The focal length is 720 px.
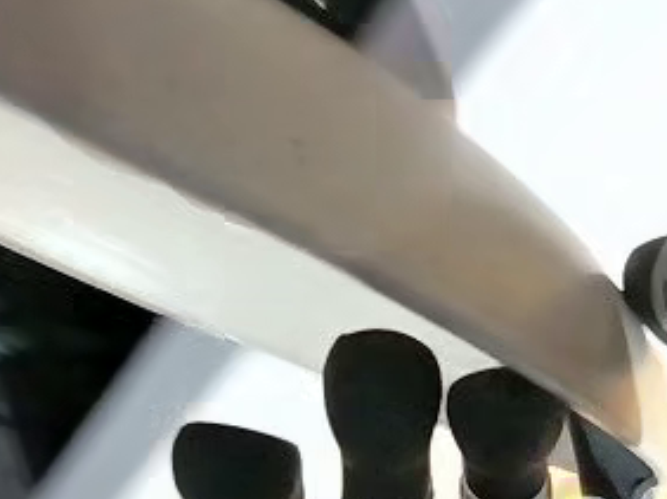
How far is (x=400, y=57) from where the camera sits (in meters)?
0.225

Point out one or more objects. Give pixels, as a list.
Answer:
- plate (98,128)

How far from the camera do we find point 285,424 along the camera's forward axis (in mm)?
311

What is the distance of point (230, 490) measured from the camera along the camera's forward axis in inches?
3.81

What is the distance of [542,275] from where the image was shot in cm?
8.5

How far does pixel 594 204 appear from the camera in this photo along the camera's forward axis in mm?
295

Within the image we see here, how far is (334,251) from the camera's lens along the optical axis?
7.6 cm

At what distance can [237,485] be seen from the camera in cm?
9.7

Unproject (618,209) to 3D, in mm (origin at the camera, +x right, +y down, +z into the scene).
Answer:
(125, -18, 309)

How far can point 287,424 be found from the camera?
0.311m
